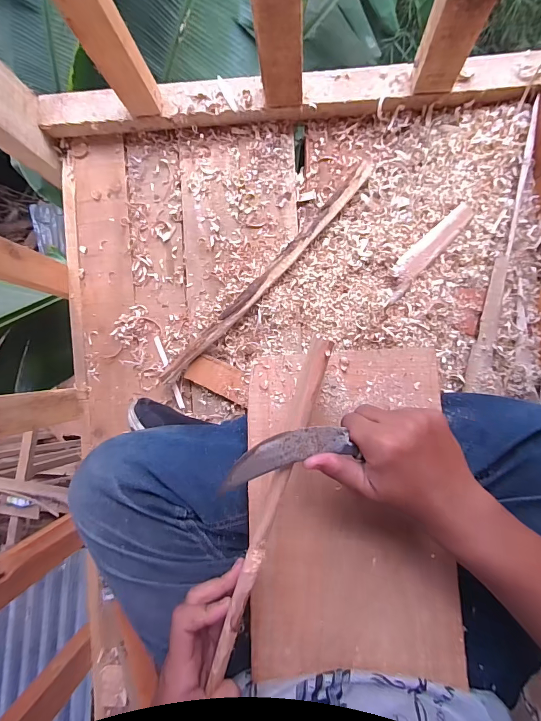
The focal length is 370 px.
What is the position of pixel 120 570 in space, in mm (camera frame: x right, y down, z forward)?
(-151, 212, 368)

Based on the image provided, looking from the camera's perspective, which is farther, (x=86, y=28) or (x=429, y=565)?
(x=86, y=28)

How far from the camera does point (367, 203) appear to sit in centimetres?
53.8

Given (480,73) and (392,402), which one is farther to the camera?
(480,73)

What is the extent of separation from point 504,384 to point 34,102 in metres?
0.79

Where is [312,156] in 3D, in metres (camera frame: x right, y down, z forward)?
(0.062, -0.306, 0.549)

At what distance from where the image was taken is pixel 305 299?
1.801 ft

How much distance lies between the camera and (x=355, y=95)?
1.664 ft

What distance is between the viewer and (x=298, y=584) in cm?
36.5

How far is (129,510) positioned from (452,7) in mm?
612

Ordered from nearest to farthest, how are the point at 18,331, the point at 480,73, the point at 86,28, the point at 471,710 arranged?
the point at 471,710
the point at 86,28
the point at 480,73
the point at 18,331

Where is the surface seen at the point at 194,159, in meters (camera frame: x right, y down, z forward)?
(-0.117, -0.309, 0.561)

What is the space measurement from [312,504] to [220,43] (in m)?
1.23

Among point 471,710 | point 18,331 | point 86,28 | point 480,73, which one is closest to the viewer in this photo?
point 471,710

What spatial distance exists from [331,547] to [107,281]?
0.50 metres

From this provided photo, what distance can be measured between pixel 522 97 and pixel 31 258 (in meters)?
0.71

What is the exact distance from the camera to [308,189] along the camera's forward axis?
0.55 meters

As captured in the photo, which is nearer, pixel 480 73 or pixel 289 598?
pixel 289 598

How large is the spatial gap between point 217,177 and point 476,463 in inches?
20.25

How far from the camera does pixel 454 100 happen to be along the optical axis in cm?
50.7

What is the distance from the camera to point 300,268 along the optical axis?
54.8 cm

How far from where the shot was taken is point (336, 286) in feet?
1.79

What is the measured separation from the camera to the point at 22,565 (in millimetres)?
467
